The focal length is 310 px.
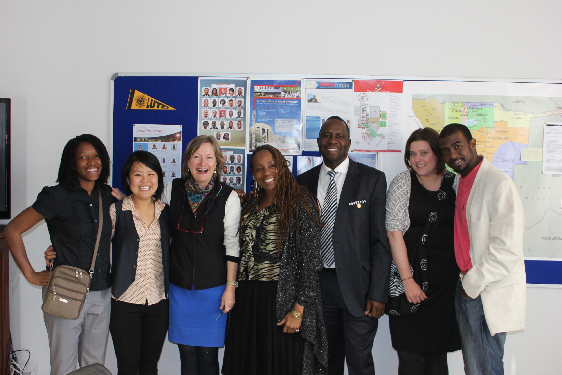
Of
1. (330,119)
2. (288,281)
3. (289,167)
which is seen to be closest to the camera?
(288,281)

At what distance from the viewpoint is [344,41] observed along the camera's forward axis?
8.23 feet

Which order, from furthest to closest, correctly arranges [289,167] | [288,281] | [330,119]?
[289,167] > [330,119] > [288,281]

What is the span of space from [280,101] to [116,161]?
146 centimetres

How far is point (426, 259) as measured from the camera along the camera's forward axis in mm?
1878

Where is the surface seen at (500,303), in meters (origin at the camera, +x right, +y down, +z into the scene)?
(1.17, 0.62, 1.67)

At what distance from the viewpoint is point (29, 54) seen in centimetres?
263

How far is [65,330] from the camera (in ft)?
5.73

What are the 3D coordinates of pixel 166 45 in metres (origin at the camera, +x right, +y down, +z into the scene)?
(-0.95, -1.18, 2.59)

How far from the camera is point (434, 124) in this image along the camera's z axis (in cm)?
247

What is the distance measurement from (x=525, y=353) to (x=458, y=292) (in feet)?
4.12

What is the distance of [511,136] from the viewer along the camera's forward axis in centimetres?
245

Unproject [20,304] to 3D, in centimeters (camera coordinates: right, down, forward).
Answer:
(-221, 99, 266)

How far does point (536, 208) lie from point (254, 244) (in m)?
2.25

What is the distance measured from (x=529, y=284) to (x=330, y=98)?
84.1 inches

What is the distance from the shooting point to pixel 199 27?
8.42 ft

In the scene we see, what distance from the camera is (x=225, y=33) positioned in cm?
256

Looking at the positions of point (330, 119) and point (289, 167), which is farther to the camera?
point (289, 167)

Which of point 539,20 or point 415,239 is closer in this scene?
point 415,239

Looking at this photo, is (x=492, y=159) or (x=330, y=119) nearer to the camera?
(x=330, y=119)

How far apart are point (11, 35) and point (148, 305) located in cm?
259

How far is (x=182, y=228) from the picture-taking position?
185 centimetres

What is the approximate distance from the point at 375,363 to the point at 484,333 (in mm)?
1060
